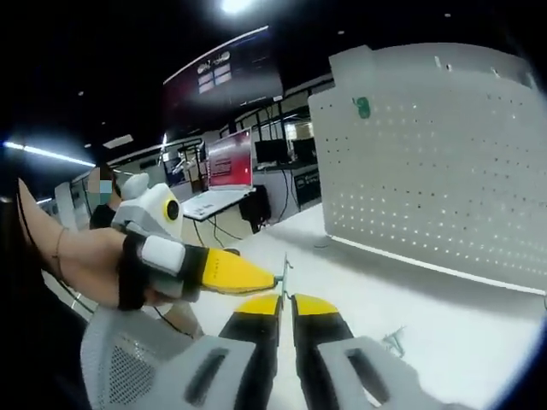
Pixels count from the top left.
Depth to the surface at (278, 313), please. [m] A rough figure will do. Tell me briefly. Seen from the camera, the surface at (278, 313) lies at a depth of 0.08 m.
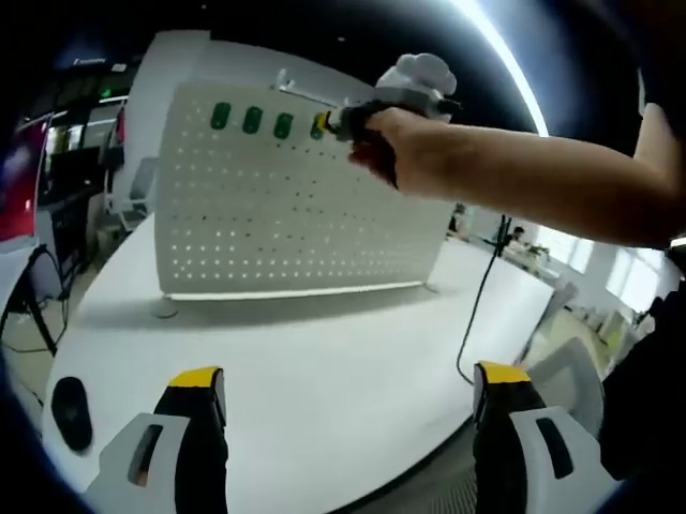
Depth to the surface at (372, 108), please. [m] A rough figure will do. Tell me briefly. Seen from the camera, the surface at (372, 108) lies at a depth of 0.20 m.
